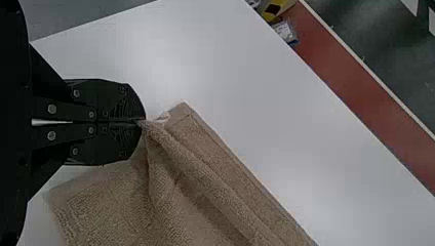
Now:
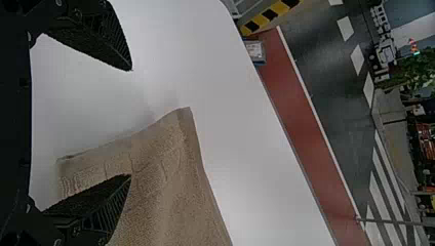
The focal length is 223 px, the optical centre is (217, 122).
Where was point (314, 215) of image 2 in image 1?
[414, 189]
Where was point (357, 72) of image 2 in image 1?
[414, 12]
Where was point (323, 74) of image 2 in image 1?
[370, 29]
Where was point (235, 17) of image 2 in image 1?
[253, 7]
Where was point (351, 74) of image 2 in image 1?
[407, 17]
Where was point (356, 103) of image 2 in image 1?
[424, 47]
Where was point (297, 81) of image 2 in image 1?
[340, 48]
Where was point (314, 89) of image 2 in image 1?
[364, 50]
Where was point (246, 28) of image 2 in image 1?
[267, 13]
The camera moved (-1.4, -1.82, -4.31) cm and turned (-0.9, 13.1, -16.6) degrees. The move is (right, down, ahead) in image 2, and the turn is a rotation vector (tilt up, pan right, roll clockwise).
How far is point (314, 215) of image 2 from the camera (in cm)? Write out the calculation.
In image 1: (414, 189)
Lens distortion: small
Corrected for the turn = (414, 189) rotated by (0.9, -13.1, 16.6) degrees = (316, 215)
Shift in x = 316 - 314 = 2 px, too small to triangulate
Depth ≈ 51.3 cm
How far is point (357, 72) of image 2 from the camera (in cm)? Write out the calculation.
In image 1: (414, 12)
Lens distortion: small
Corrected for the turn = (414, 12) rotated by (0.9, -13.1, 16.6) degrees = (357, 71)
Shift in y = 71 - 72 = -1 px, too small to triangulate
Depth ≈ 569.8 cm
